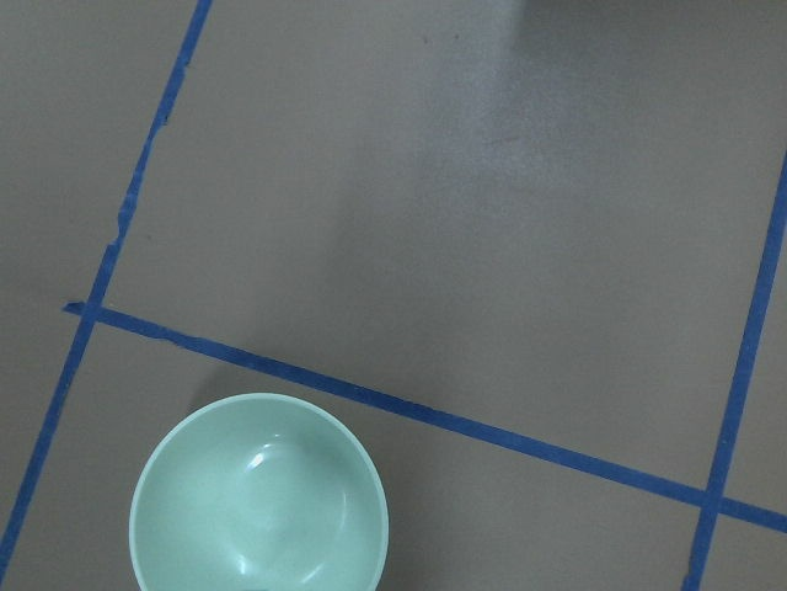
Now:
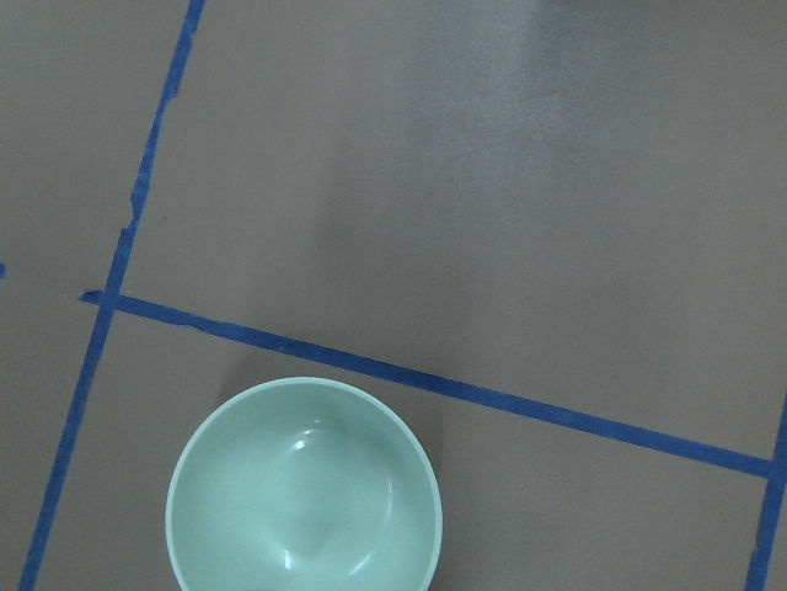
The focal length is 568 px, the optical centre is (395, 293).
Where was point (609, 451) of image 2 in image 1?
[553, 475]
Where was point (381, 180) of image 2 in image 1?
[353, 211]
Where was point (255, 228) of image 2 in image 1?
[232, 250]
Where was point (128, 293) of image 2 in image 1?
[110, 306]
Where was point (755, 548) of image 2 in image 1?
[687, 574]
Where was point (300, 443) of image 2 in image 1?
[262, 456]
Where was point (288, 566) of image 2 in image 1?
[244, 572]
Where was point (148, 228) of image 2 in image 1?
[132, 245]
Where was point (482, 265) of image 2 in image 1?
[443, 295]
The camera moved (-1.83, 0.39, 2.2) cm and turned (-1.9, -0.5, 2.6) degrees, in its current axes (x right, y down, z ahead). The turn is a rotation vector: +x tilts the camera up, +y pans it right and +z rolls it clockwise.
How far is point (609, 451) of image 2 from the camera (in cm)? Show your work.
In image 1: (553, 475)
Lens distortion: small
With the camera's turn undone = (553, 475) rotated by (1.9, 0.5, -2.6) degrees = (564, 447)
Parallax in x = 564 − 609 = -45 px
Pixels from centre = 564 − 395 = 169 px
Depth = (focal length × move right − pixels from centre × move ahead) / parallax = (568 × (-1.83) − 169 × 2.2) / (-45) = (-1039.44 − 371.8) / (-45) = -1411.24 / (-45) = 31.4 cm
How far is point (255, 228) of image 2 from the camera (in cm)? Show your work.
In image 1: (232, 250)
Lens distortion: small
With the camera's turn undone = (232, 250) rotated by (1.9, 0.5, -2.6) degrees = (235, 238)
Parallax in x = 235 − 255 = -20 px
Pixels from centre = 235 − 395 = -160 px
Depth = (focal length × move right − pixels from centre × move ahead) / parallax = (568 × (-1.83) − (-160) × 2.2) / (-20) = (-1039.44 − (-352)) / (-20) = -687.44 / (-20) = 34.4 cm
